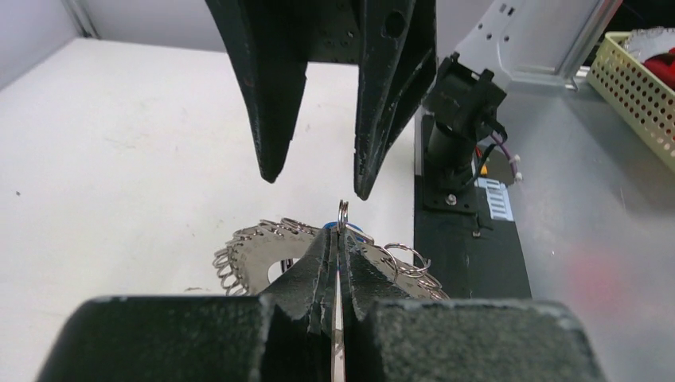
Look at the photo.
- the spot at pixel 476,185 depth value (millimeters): 478
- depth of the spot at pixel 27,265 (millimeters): 377
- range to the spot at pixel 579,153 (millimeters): 529
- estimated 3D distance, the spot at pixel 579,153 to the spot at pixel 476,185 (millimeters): 194
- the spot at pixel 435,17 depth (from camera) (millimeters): 149
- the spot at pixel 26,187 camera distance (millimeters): 446
